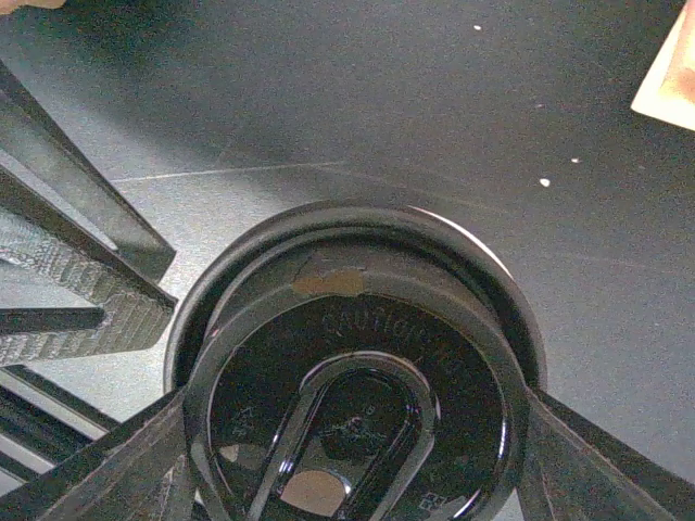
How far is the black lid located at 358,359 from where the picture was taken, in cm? 8.0
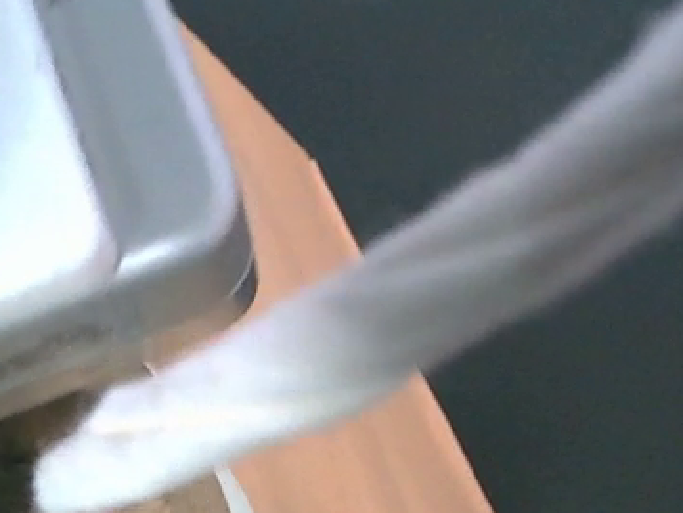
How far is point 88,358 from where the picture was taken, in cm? 7.3
